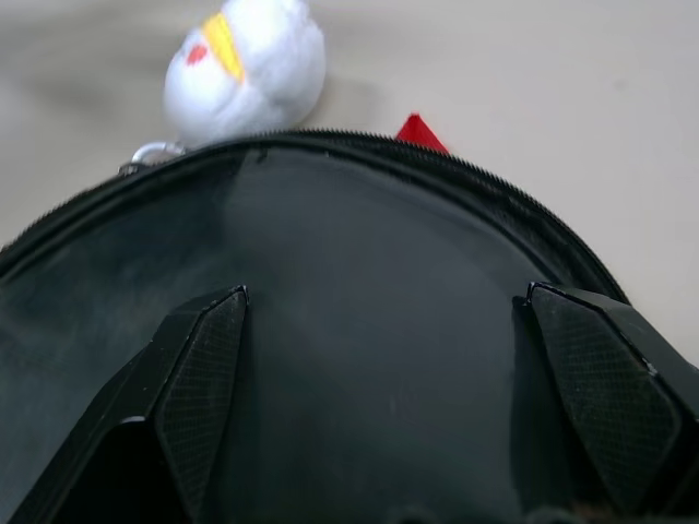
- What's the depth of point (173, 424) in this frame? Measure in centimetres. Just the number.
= 6.2
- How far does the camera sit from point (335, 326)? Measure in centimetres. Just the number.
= 10.1
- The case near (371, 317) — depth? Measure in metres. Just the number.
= 0.102
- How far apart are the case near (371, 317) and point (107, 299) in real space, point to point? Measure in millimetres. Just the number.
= 68
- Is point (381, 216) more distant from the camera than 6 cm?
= yep
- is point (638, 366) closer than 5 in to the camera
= yep
